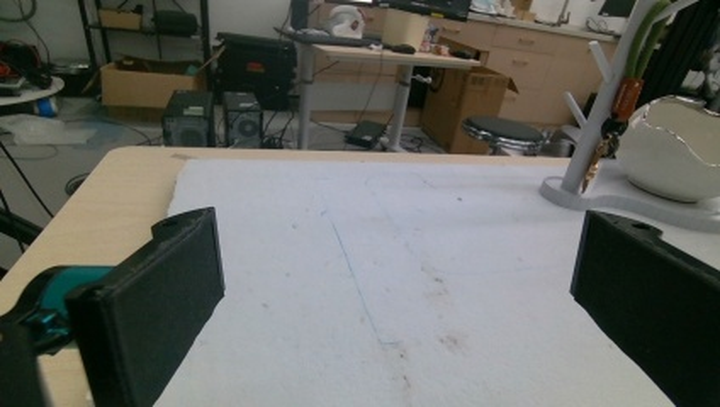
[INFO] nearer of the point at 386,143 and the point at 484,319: the point at 484,319
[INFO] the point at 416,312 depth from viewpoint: 22.9 centimeters
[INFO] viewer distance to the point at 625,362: 21.5 centimeters
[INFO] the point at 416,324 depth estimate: 22.0 centimeters
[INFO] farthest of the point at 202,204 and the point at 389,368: the point at 202,204
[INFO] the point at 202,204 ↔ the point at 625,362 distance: 31.7 centimeters
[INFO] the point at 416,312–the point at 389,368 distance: 4.7 centimeters
